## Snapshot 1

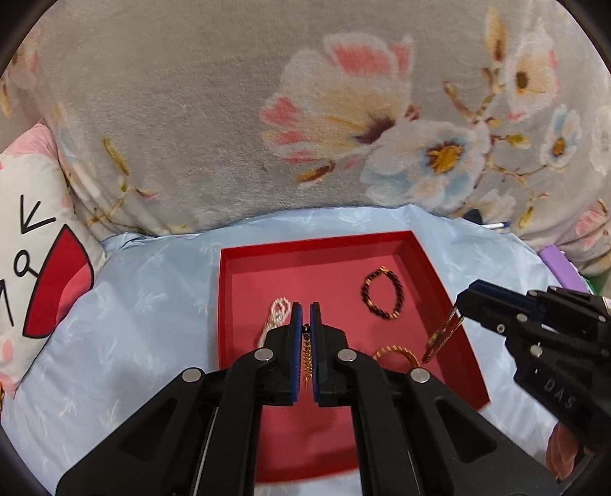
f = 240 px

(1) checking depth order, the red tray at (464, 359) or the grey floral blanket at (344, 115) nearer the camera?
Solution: red tray
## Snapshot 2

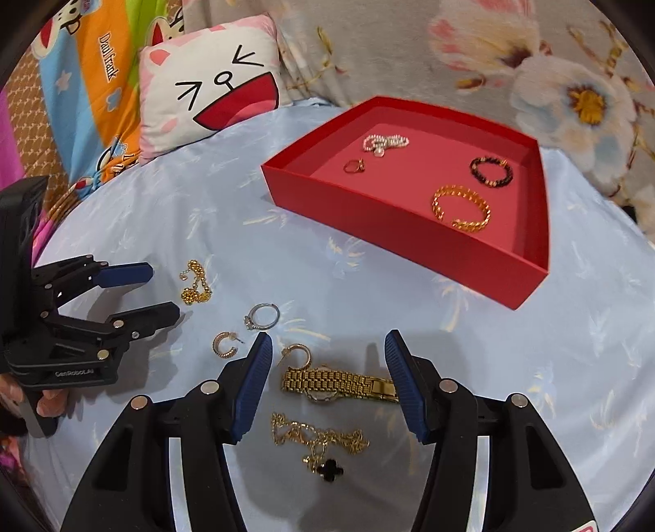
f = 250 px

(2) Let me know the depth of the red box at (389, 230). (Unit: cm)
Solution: 18
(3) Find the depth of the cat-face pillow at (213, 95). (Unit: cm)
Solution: 38
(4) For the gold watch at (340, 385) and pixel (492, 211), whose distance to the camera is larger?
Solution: pixel (492, 211)
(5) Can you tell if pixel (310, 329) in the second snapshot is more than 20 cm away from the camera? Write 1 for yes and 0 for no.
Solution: 0
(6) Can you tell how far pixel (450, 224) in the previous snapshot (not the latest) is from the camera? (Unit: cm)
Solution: 38
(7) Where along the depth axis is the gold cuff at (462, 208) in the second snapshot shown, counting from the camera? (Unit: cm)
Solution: 21
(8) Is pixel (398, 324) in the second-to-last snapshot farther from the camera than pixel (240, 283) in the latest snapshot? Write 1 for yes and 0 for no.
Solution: 1
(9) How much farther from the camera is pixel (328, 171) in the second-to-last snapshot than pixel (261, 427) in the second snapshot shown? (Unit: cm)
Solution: 20
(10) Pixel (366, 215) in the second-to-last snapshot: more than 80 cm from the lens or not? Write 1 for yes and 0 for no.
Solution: 0
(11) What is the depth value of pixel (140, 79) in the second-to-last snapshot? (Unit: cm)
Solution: 16
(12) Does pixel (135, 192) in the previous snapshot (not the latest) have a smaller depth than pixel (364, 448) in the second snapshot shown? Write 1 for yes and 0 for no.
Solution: 0
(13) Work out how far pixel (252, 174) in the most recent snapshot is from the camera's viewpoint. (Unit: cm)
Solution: 30
